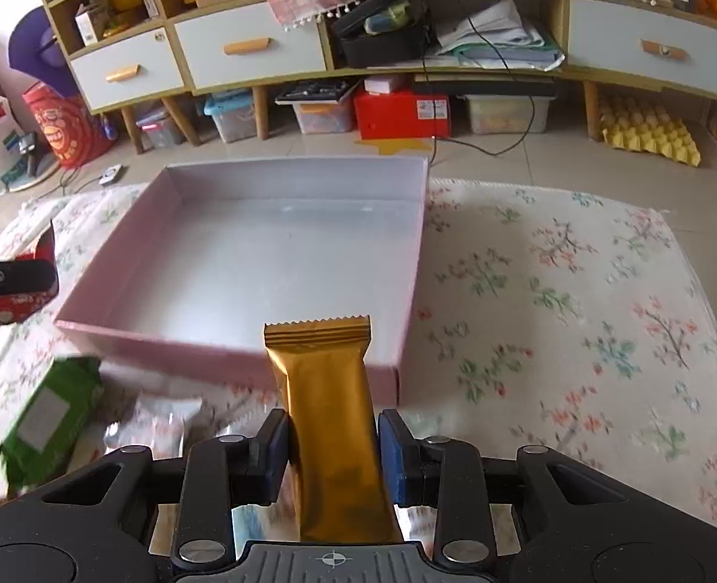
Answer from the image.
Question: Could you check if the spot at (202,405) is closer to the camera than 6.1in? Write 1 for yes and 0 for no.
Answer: 0

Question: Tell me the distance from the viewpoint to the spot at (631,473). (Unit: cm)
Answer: 19.9cm

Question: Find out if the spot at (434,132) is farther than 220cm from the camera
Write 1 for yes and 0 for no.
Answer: 0

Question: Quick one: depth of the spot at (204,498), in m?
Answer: 0.067m

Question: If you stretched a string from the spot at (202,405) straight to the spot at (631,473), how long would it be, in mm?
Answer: 254mm

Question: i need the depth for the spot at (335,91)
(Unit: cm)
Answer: 100.9cm

